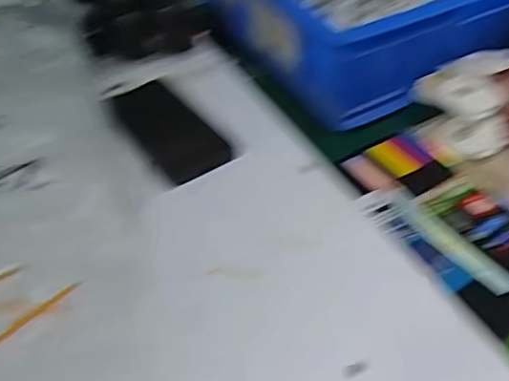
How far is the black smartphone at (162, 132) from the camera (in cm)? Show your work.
Edges: (125, 93), (209, 171)
Actual size parallel to the image plane ≈ 11.5 cm
Size in pixels = √((209 - 125)² + (171 - 93)²) = 115 px
Focal length ≈ 550 px
Distance from the camera = focal length × actual size / size in pixels = 550 × 11.5 / 115 = 55.0 cm
